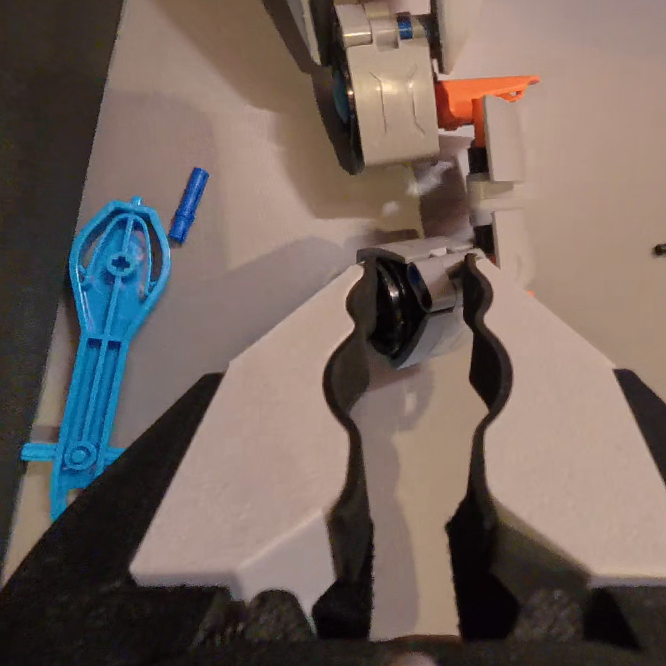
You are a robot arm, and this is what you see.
What's the depth of the spot at (641,32) in this frame? (Unit: mm)
219 mm
More than 300 mm between the camera and the blue pin at (190,195)? Write 1 for yes and 0 for no.
0
Depth comparison between the grey block at (392,107) and the spot at (567,460): which is farther?
the grey block at (392,107)
What is the distance between the camera and the spot at (130,478)? (Unit: mm)
80 mm
From the camera's point of view, is the spot at (522,521) more than 30 mm away? Write 1 for yes and 0 for no.
1
how far the blue pin at (190,195) from the grey block at (392,107)
(Unit: mm)
69 mm
Under 320 mm from the camera, the spot at (333,18)? Write 1 for yes and 0 for no.
1
Report the point-to-point distance between the spot at (641,32) and the spot at (655,24). (Unit: mm)
10 mm
